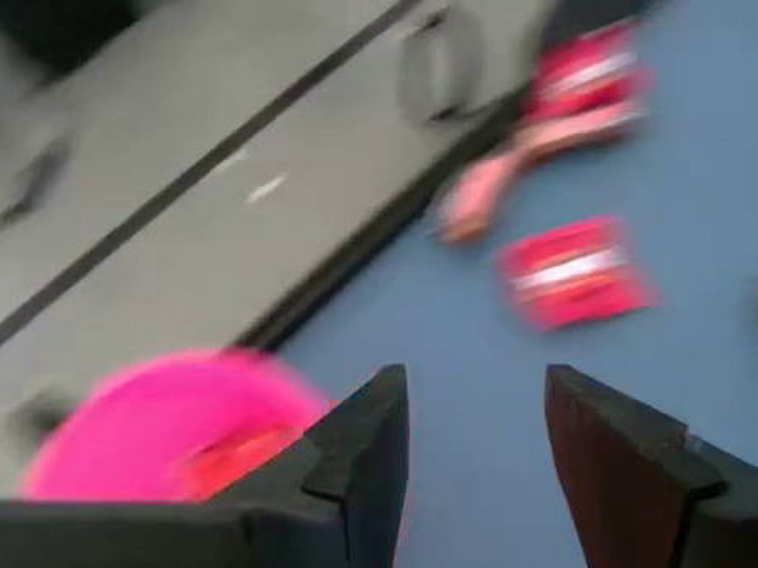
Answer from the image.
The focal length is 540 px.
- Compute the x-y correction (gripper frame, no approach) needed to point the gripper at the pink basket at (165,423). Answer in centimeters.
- 15.2 cm left / 10.4 cm down
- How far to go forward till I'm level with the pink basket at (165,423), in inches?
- Approx. 6.0 in
